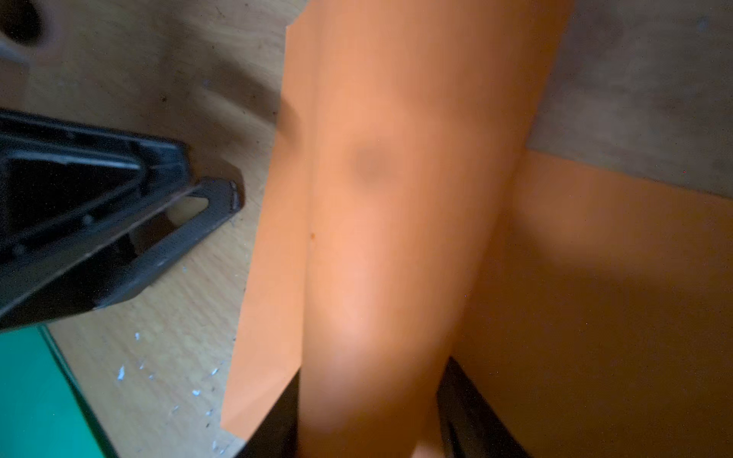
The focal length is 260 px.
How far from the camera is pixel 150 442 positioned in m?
0.13

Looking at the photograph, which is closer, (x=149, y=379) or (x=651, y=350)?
(x=651, y=350)

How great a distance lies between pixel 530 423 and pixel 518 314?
0.108ft

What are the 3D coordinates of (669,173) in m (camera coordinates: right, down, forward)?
(0.100, -0.017, 0.086)

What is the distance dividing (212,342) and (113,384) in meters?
0.07

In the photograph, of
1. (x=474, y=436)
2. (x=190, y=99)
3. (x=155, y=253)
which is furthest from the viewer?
(x=190, y=99)

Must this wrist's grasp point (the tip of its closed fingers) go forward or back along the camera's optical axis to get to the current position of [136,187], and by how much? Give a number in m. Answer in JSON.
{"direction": "back", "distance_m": 0.018}

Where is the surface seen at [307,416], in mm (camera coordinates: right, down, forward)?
(-16, 45, 65)

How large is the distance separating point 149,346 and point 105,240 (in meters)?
0.09

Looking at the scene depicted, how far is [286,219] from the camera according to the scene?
0.12 meters

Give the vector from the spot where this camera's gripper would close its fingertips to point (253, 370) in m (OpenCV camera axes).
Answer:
(-0.055, 0.011, 0.022)

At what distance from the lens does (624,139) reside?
0.298 ft

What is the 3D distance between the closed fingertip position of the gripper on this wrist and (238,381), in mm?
69

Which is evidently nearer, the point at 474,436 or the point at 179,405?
the point at 474,436

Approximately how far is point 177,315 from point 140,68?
6.12 inches

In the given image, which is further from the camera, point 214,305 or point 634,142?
point 214,305

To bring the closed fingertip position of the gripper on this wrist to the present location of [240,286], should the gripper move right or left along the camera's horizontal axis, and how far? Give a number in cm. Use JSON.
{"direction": "left", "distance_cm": 6.4}

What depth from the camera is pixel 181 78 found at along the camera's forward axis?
157mm

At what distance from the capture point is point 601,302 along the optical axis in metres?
0.09

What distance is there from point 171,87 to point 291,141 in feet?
0.33

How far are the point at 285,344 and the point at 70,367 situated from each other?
14.7 centimetres

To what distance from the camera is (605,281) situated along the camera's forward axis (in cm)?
8.6

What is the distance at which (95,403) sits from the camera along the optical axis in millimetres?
142

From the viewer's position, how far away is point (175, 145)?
80mm

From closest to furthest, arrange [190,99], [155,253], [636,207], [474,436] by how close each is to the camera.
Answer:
1. [474,436]
2. [636,207]
3. [155,253]
4. [190,99]

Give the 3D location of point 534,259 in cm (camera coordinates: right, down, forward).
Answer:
(5.9, 1.1, 9.2)

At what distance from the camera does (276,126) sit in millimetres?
131
